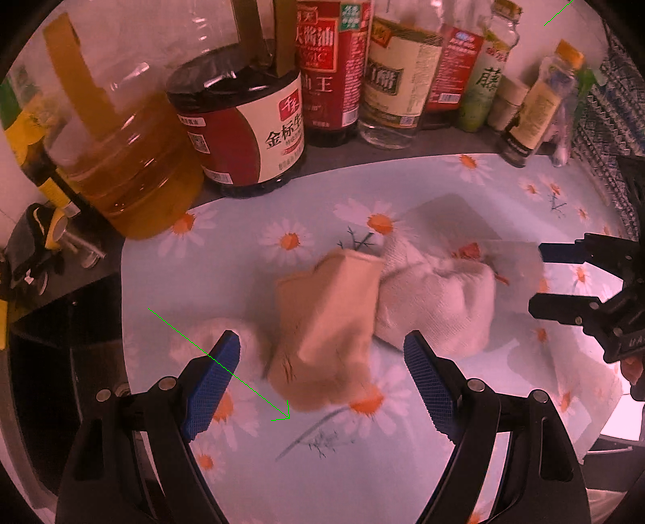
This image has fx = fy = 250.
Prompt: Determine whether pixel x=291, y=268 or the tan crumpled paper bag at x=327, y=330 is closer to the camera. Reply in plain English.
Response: It looks like the tan crumpled paper bag at x=327, y=330 is nearer.

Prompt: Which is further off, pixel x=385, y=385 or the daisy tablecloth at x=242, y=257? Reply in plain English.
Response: Looks like the daisy tablecloth at x=242, y=257.

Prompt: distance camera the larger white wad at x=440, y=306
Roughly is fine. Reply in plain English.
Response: I'd say 13 cm.

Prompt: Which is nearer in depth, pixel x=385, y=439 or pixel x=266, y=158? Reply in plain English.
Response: Pretty sure it's pixel x=385, y=439.

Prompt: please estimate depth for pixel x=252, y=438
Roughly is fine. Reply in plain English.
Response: Looks like 14 cm.

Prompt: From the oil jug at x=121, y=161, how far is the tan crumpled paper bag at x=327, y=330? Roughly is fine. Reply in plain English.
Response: It's about 18 cm.

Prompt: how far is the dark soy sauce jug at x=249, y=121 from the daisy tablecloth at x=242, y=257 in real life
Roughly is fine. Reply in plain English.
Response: It comes to 10 cm.

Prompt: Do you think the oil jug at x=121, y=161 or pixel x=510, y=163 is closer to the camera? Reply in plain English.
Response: The oil jug at x=121, y=161 is in front.

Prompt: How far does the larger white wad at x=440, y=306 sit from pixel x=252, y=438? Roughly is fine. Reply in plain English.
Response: It comes to 15 cm.

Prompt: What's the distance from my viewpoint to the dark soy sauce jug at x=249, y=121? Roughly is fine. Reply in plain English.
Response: It's roughly 14 cm from the lens.

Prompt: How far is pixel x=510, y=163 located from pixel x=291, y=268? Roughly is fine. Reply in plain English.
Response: That's roughly 31 cm.

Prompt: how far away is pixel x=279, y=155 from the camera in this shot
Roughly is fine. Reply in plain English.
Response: I'd estimate 18 cm.

